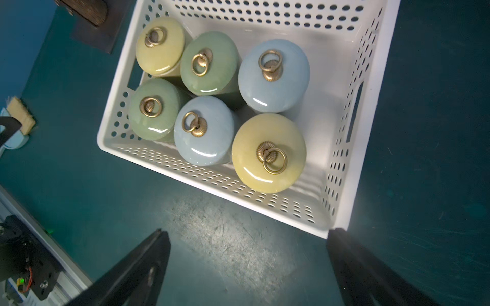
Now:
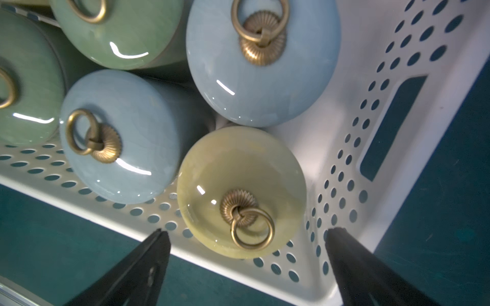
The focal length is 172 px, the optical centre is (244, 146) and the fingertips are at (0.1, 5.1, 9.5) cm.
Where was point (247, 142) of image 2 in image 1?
[269, 119]
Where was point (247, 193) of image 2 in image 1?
[271, 143]
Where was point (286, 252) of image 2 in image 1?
[305, 209]
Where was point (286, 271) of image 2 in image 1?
[305, 219]
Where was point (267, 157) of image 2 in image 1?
[279, 125]
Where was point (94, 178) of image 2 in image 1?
[190, 146]
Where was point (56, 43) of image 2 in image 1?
[178, 90]
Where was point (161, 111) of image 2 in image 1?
[226, 111]
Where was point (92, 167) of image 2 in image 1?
[190, 139]
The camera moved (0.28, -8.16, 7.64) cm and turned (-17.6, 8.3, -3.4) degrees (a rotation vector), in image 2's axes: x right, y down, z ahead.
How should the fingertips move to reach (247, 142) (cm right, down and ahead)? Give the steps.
Same point in image 1: (269, 119)
Lens distortion: small
Corrected for the turn = (269, 119) rotated by (17.6, -8.3, 3.4) degrees = (248, 62)
Shift in y = 62 - 142 = -80 px
Pixels from centre = 62 - 146 = -84 px
Depth = (focal length * move down - pixels from centre * move ahead) / shift = (172 * (-8.16) - (-84) * 7.64) / (-80) = (-1403.52 - (-641.76)) / (-80) = -761.76 / (-80) = 9.5 cm
Right of the camera = (x - centre x) * depth / focal length = (247 - 244) * 9.5 / 172 = 0.2 cm
Down from the camera = (y - centre y) * depth / focal length = (142 - 146) * 9.5 / 172 = -0.2 cm
Offset = (right, down, depth) - fingertips = (0.2, -0.2, 9.5) - (0.1, 5.1, 9.5) = (0.1, -5.3, 0.0) cm
If I closed now, would that point be between the fingertips? no
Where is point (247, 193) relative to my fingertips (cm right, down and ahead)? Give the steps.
Same point in image 1: (271, 143)
Lens distortion: small
Corrected for the turn = (271, 143) rotated by (17.6, -8.3, 3.4) degrees = (248, 89)
Shift in y = 89 - 193 = -104 px
Pixels from centre = 89 - 146 = -57 px
Depth = (focal length * move down - pixels from centre * move ahead) / shift = (172 * (-8.16) - (-57) * 7.64) / (-104) = (-1403.52 - (-435.48)) / (-104) = -968.04 / (-104) = 9.3 cm
Right of the camera: about 0.2 cm
Down from the camera: about 2.3 cm
Offset = (right, down, depth) - fingertips = (0.2, 2.3, 9.3) - (0.1, 5.1, 9.5) = (0.1, -2.8, -0.2) cm
If I closed now, would that point be between the fingertips? no
